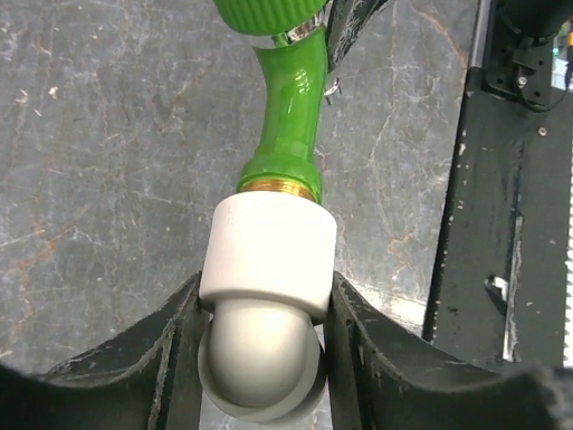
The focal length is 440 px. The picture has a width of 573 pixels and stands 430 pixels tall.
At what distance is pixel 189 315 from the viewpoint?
106mm

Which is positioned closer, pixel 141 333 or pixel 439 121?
pixel 141 333

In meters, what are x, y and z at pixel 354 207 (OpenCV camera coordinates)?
(0.058, -0.006, 0.376)

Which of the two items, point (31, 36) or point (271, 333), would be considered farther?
point (31, 36)

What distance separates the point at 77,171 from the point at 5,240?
0.242ft

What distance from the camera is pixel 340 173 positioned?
0.38 metres

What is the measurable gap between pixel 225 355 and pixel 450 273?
0.33 meters

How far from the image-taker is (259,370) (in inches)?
2.85

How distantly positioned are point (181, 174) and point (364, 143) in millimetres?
164

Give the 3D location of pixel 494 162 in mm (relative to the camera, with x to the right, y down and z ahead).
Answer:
(193, -49, 413)

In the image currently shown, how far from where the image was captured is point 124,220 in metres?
0.34

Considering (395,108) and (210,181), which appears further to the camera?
(395,108)

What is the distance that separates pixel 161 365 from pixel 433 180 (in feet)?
1.17

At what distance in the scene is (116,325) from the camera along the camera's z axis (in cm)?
31.2

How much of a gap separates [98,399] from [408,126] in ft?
1.35

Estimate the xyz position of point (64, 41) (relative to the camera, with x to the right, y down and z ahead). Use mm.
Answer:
(-194, -152, 379)

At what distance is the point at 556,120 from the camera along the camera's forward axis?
442 mm

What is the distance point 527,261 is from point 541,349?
0.07 meters

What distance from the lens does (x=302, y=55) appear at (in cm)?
14.1

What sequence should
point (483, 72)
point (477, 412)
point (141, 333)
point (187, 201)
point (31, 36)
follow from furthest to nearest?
point (483, 72) → point (31, 36) → point (187, 201) → point (141, 333) → point (477, 412)

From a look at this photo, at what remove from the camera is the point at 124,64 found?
38.2 centimetres

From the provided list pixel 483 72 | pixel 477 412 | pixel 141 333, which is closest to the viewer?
pixel 477 412

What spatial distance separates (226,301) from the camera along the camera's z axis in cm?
11.2
